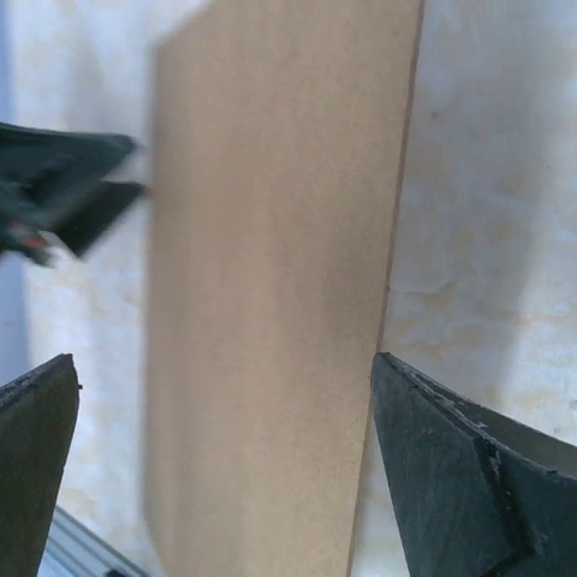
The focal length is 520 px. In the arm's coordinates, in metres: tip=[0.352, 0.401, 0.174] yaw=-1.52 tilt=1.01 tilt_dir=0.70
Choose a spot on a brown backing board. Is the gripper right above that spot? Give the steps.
Brown backing board: pixel (284, 72)
Where the gripper would land: (445, 303)
Gap right in the image ≈ -0.102 m
Gap up in the image ≈ 0.130 m
Image right, in the arm's axes = (cos(yaw), sin(yaw)) = (cos(-1.52), sin(-1.52)) = (0.051, -0.999)
Image up, in the arm's axes = (-sin(yaw), cos(yaw)) = (0.999, 0.051)
Move = gap right × image right + gap up × image up = -0.102 × (0.051, -0.999) + 0.130 × (0.999, 0.051) = (0.125, 0.109) m
New position = tip + move = (0.352, 0.401) + (0.125, 0.109) = (0.477, 0.510) m
Distance to move = √(0.125² + 0.109²) = 0.166 m
Lined up (within 0.02 m)? 0.166 ≥ 0.02, so no
